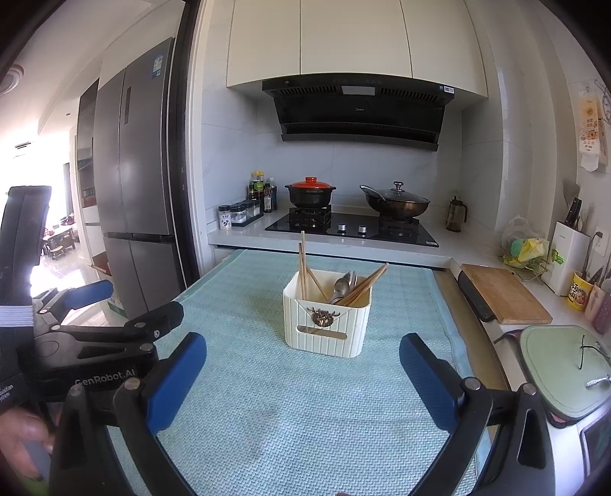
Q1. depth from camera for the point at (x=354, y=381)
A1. About 37.9 cm from the camera.

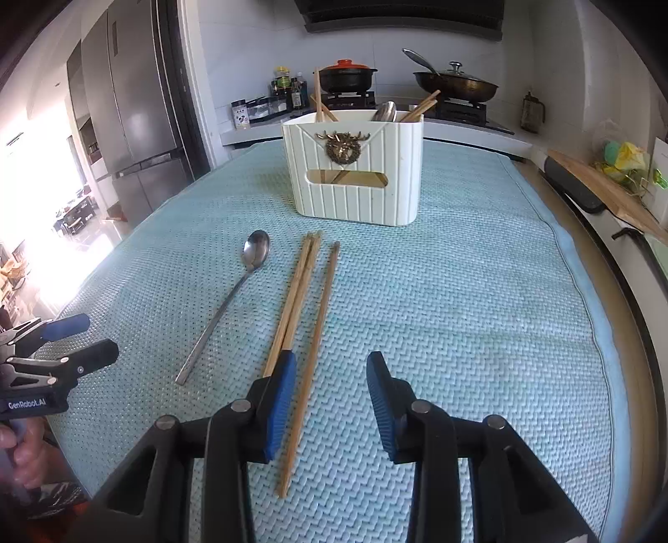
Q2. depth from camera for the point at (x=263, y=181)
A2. About 45.2 cm from the camera.

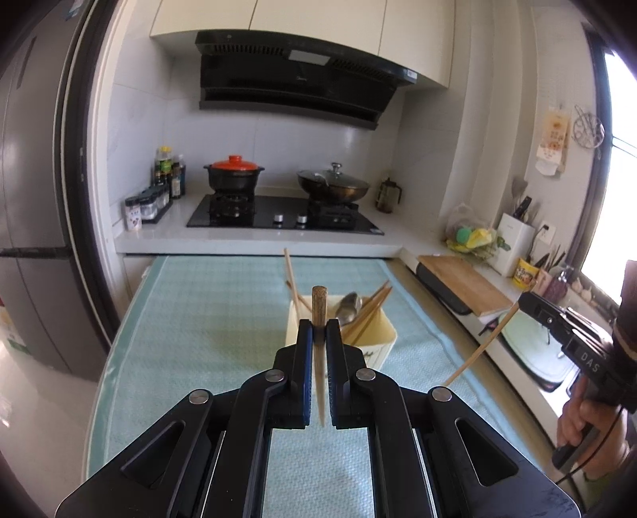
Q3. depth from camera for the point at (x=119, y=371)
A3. About 31.2 cm from the camera.

